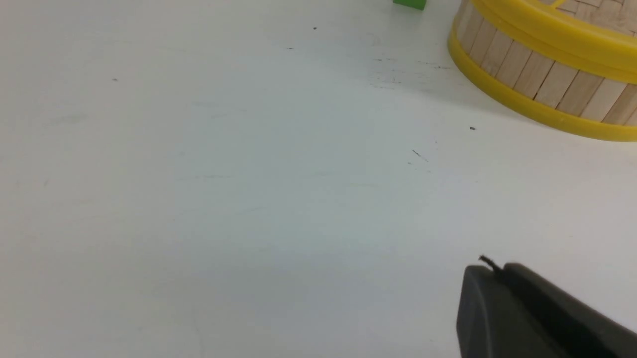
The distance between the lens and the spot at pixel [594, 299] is 25.3 cm.
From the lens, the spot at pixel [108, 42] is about 36.6 cm away.
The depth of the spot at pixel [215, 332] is 20.9 cm.
